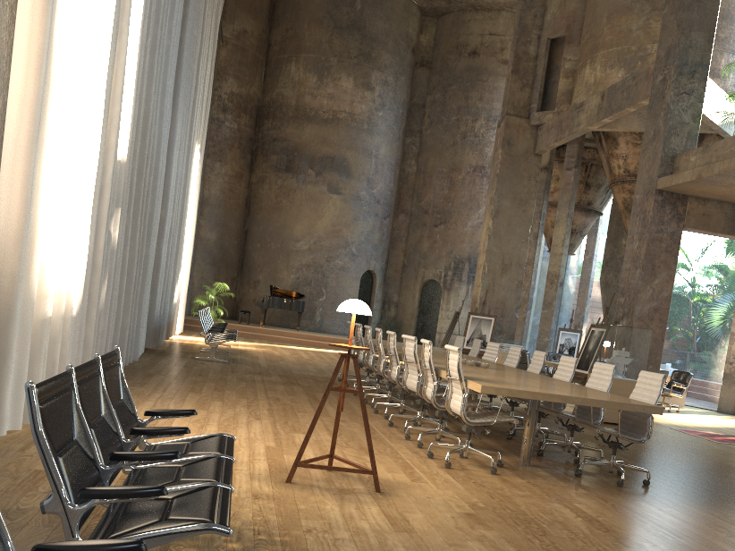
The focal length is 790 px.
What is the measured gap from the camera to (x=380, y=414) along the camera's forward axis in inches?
371

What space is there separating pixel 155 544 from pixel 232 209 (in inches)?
950

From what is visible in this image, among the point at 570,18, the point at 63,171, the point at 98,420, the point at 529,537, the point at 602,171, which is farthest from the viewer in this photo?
the point at 602,171

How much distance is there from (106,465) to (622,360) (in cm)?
2663

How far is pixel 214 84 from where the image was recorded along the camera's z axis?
24940 mm

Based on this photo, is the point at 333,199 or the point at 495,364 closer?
the point at 495,364

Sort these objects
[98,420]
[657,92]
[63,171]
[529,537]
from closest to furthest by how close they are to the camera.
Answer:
[98,420], [529,537], [63,171], [657,92]

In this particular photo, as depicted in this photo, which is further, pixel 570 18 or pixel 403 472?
pixel 570 18

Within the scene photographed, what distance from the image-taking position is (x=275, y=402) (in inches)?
363

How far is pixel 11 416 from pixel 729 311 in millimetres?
35727

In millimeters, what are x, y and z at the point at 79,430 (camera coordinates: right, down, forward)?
(-1118, 601, 3032)

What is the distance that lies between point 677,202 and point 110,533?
12255 millimetres

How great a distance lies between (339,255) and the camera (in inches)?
1015

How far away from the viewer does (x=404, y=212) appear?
2812cm

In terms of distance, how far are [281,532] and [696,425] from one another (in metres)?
11.8

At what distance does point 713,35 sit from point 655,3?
12.1 ft

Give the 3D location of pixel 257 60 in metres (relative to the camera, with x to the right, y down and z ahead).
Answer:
(-3.56, -6.89, 26.76)

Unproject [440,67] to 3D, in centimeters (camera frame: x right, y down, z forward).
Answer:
(250, -700, 2785)

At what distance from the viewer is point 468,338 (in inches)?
713

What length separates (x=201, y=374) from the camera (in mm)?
11289

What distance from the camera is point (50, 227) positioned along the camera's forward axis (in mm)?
5748

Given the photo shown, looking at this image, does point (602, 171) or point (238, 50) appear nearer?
point (602, 171)

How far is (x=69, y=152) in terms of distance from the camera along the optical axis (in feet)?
19.8
